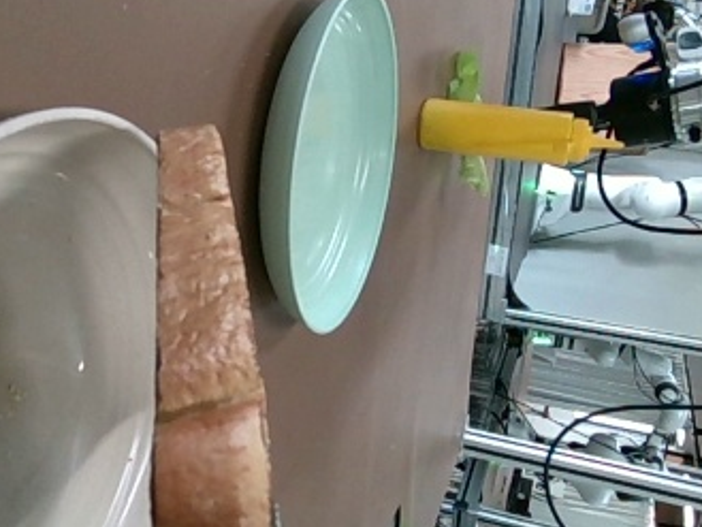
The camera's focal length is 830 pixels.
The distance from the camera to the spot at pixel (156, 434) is 12.4 centimetres.
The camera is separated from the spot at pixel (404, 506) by 106.1 centimetres.
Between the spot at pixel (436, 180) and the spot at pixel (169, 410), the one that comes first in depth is the spot at pixel (169, 410).
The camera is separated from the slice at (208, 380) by 13.2 centimetres.
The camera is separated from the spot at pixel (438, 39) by 81.6 centimetres.
